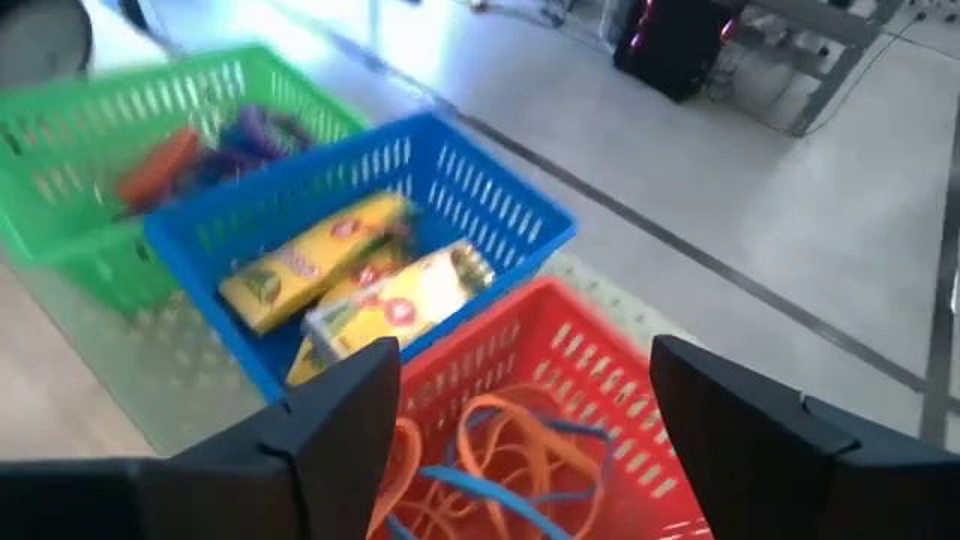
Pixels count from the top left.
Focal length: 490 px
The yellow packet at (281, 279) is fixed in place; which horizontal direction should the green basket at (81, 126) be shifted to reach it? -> Right.
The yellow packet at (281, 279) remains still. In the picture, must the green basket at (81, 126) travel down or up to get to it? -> Down.
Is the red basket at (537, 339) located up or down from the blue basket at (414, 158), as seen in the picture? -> Down.
